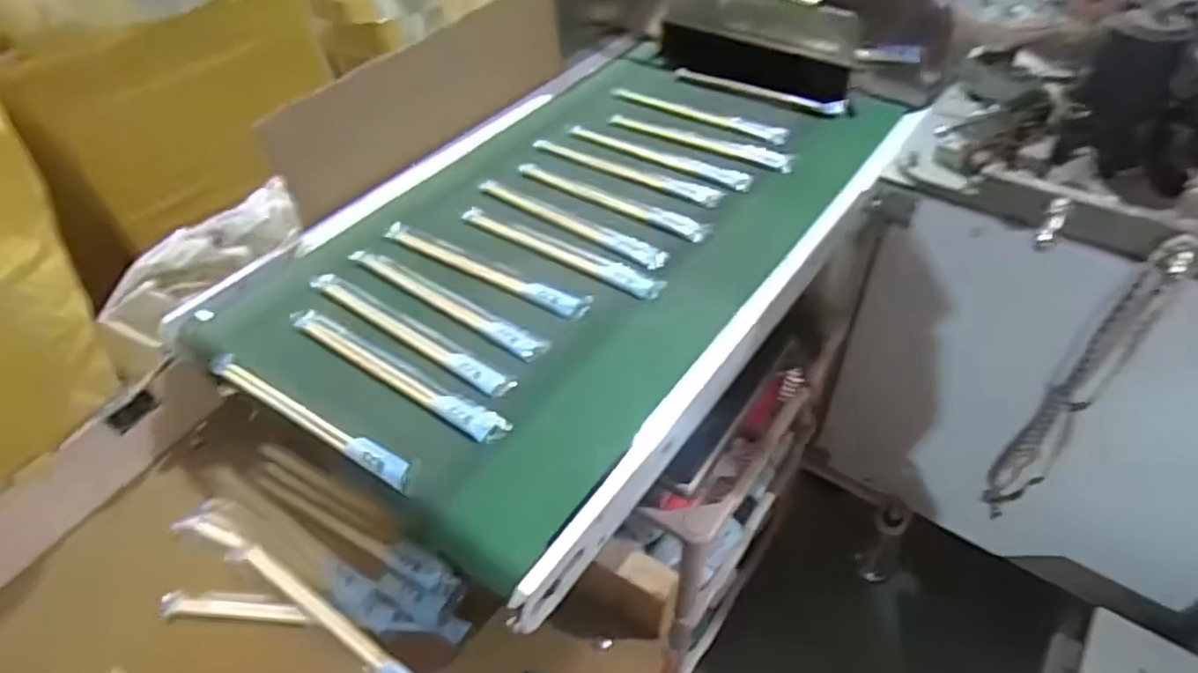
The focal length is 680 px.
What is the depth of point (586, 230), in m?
0.66
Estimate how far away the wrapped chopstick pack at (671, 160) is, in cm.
74.1
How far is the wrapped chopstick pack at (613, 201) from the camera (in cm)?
67.7
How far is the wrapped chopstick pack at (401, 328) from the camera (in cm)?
56.2
